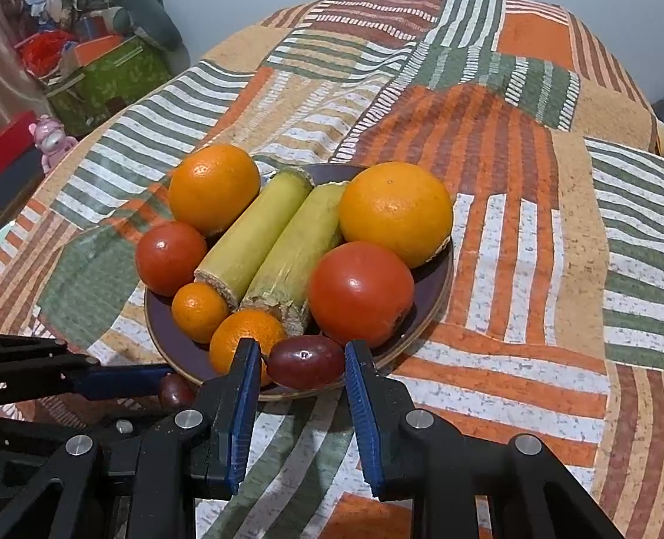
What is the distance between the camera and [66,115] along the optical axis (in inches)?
46.73

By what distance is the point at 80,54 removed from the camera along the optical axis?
967 millimetres

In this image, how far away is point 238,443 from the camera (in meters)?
0.073

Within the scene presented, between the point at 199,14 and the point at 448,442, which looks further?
the point at 199,14

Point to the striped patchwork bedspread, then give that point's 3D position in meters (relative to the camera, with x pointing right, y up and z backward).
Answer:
(545, 256), at (0.129, 0.007, -0.192)

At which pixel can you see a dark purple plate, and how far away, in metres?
(434, 285), 0.185 metres

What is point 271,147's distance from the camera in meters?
0.305

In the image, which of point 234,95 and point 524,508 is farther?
point 234,95

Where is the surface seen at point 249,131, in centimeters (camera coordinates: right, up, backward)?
(-8.6, 14.7, -36.2)

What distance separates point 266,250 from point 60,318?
17.5 centimetres

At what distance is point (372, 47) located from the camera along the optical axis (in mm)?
432

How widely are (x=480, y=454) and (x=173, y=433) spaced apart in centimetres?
6.8

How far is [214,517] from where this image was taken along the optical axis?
0.418ft

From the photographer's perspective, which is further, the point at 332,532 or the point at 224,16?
the point at 224,16

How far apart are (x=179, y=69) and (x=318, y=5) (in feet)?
4.164

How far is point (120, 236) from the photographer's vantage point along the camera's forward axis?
27.6 centimetres

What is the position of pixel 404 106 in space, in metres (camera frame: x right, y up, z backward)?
(0.074, 0.159, -0.328)

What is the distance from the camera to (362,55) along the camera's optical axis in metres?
0.427

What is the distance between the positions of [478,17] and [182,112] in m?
0.465
